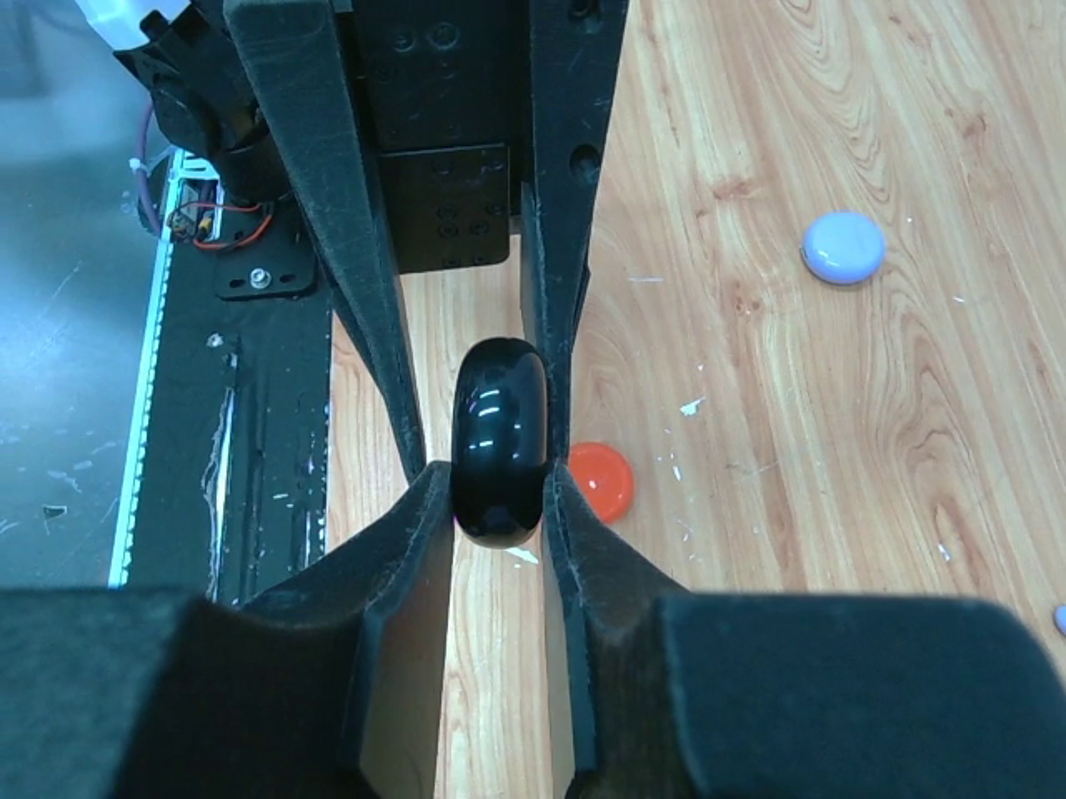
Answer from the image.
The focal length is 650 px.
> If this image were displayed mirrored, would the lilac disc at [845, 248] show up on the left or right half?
left
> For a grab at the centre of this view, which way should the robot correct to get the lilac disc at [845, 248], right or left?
right
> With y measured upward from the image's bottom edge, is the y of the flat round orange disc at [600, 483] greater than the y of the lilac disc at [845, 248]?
no
